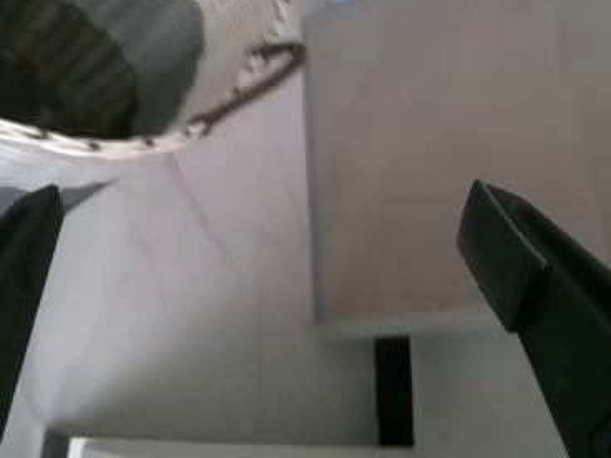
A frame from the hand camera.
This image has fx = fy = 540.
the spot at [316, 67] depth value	51.0 inches.
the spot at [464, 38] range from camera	43.3 inches.
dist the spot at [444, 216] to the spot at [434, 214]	0.8 inches.
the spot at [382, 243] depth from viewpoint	44.1 inches.
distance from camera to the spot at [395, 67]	46.3 inches.
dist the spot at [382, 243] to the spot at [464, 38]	17.0 inches.
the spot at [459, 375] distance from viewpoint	45.5 inches.
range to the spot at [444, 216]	41.7 inches.
